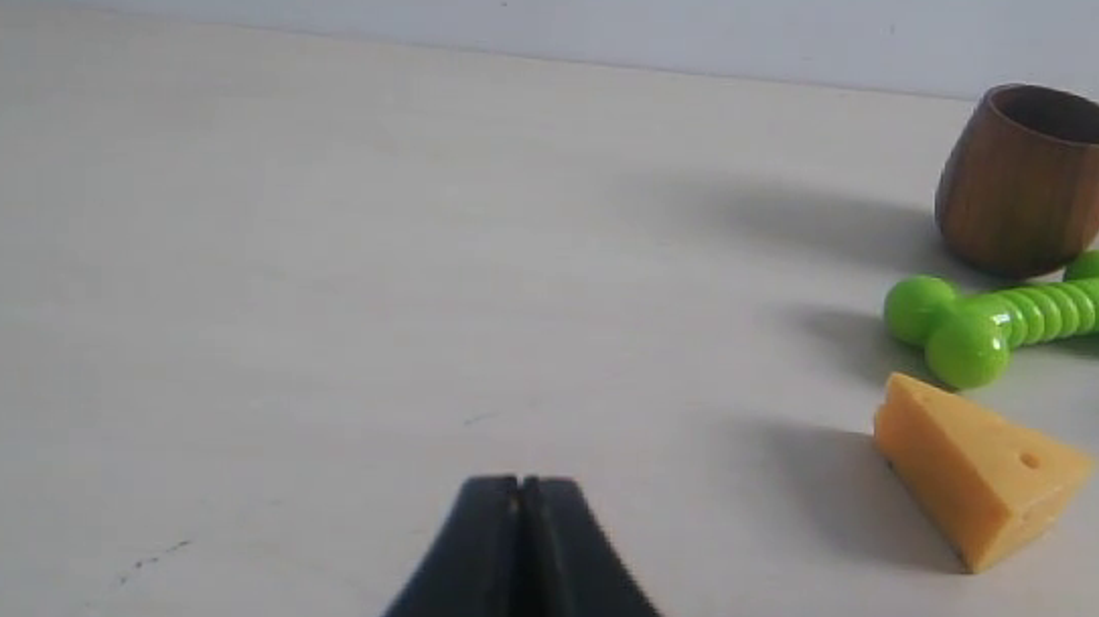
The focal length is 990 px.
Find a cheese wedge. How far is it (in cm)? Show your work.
Pixel: (990, 477)
Edge pixels: (942, 531), (995, 414)
Size in pixels = sqrt((995 - 942)**2 + (531 - 414)**2) = 128 px
Actual size ~ 3.6 cm
Depth = focal length * actual size / size in pixels = 990 * 3.6 / 128 = 27.8 cm
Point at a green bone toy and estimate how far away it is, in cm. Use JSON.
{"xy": [966, 335], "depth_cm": 32.6}
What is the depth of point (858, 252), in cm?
41.0
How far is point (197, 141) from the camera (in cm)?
43.5
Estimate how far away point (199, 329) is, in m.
0.33
